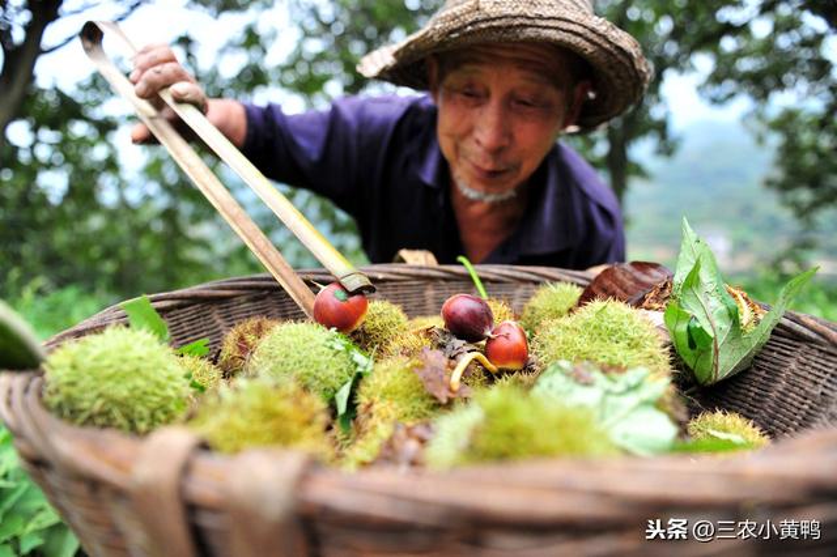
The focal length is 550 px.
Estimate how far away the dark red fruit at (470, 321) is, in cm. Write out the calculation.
Edge pixels: (442, 317), (493, 317)
Actual size ≈ 3.0 cm
Apparent size = 493 - 442 = 51 px
Distance from the camera = focal length * actual size / apparent size = 550 * 3.0 / 51 = 32.4 cm
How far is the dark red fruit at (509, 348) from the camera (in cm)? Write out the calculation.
Edge pixels: (506, 320), (506, 370)
Actual size ≈ 2.7 cm
Apparent size = 370 - 320 = 50 px
Distance from the camera = focal length * actual size / apparent size = 550 * 2.7 / 50 = 29.7 cm
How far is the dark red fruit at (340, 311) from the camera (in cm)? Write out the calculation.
Edge pixels: (315, 297), (363, 318)
Actual size ≈ 3.1 cm
Apparent size = sqrt((363 - 315)^2 + (318 - 297)^2) = 52 px
Distance from the camera = focal length * actual size / apparent size = 550 * 3.1 / 52 = 32.8 cm
